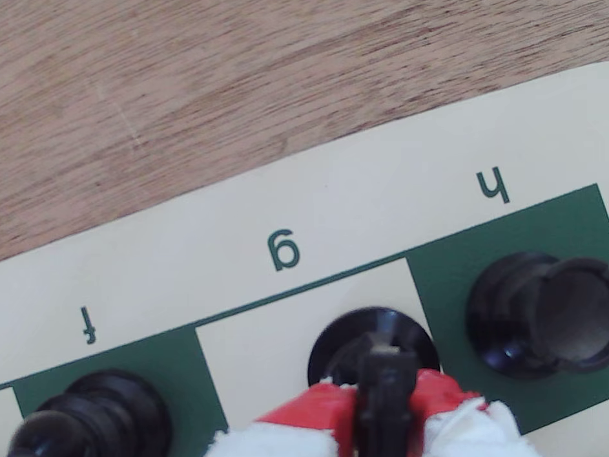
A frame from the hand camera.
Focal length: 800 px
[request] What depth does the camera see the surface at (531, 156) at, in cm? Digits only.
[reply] 13.8
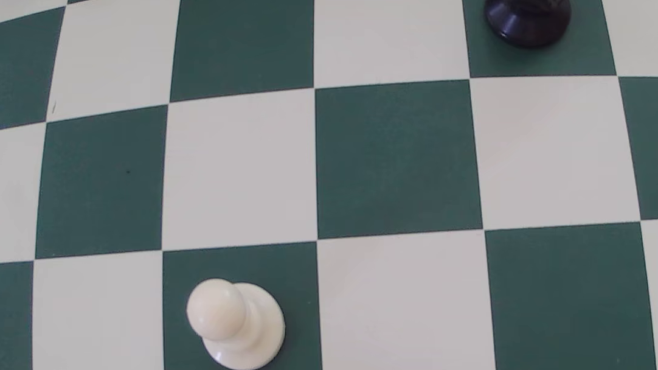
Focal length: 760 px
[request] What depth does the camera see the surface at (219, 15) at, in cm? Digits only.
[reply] 19.4
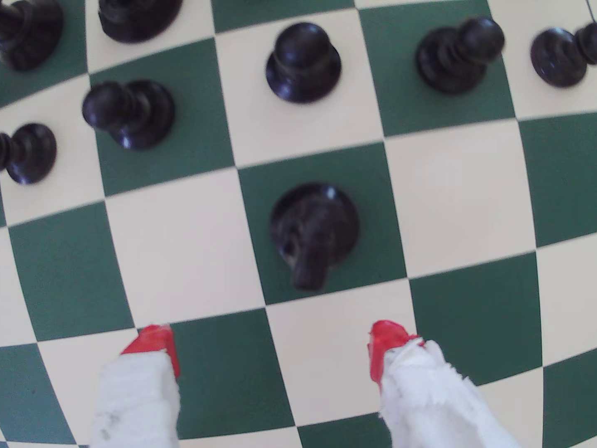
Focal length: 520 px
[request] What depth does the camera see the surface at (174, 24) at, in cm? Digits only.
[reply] 12.6
